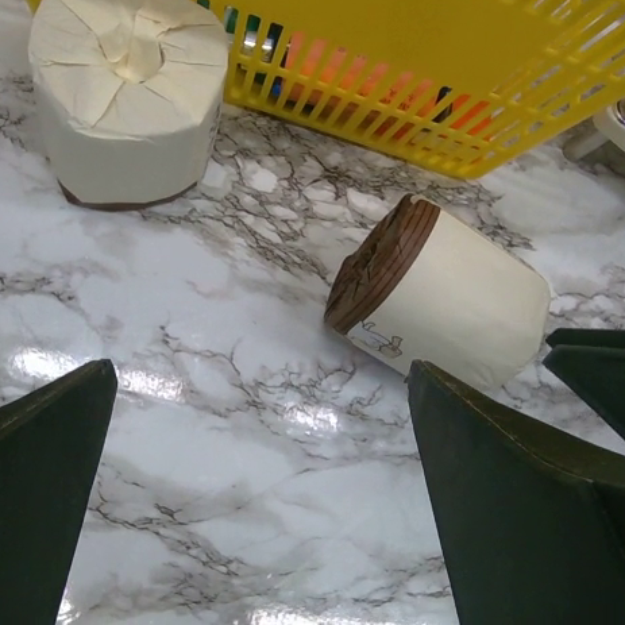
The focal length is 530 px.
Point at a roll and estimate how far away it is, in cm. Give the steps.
Pixel: (126, 57)
Opposite edges: (35, 95), (222, 95)
Size in the image = 222 - 35 = 187 px
Real size ≈ 10.4 cm
Depth = focal length * real size / size in the image = 530 * 10.4 / 187 = 29.5 cm
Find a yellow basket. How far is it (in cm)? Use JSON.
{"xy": [447, 74], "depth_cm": 34.4}
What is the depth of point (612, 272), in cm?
49.8
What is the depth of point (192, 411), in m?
0.366
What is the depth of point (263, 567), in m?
0.352
